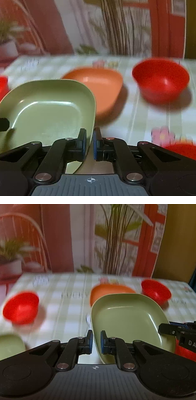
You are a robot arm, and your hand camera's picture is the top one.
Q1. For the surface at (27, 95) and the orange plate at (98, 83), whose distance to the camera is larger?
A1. orange plate at (98, 83)

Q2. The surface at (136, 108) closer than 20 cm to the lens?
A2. no

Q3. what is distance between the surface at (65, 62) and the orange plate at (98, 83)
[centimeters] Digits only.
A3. 18.2

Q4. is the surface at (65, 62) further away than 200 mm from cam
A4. yes

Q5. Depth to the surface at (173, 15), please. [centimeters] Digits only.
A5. 35.3

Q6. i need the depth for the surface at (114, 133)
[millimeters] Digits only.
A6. 265

